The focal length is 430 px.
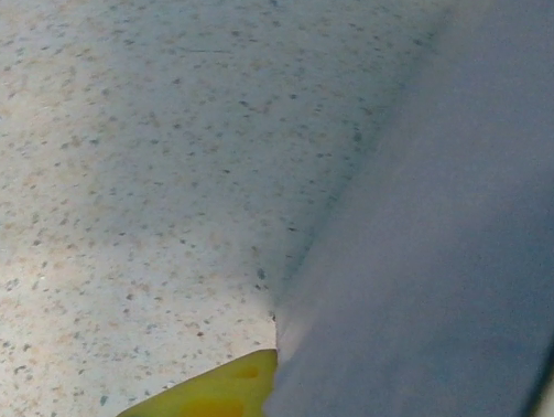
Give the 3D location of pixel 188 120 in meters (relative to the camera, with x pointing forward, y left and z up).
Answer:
(0.218, 0.045, 0.044)

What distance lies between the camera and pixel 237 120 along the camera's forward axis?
8.64 inches

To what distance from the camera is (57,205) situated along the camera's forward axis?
20.9cm

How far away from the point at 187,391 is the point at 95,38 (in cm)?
20.5

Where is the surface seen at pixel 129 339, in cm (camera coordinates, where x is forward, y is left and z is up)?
(20.3, 7.1, -6.3)

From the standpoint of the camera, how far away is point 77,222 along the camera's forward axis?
0.21 metres

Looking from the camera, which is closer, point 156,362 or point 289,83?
point 156,362

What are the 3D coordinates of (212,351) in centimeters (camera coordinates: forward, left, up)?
(20.5, 3.1, -6.9)

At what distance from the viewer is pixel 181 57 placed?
222 mm

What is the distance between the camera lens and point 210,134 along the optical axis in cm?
21.8

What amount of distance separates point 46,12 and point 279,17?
4.71 inches

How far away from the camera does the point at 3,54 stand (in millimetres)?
216

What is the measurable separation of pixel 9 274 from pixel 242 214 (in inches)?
4.56

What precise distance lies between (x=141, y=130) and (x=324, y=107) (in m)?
0.09

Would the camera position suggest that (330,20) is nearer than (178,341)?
No

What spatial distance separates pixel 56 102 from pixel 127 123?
37mm

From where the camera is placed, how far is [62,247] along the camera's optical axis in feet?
0.68

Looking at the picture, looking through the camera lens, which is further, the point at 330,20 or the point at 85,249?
the point at 330,20

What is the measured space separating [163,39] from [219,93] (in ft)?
0.13

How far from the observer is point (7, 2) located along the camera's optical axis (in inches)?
8.64

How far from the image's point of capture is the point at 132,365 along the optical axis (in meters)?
0.20
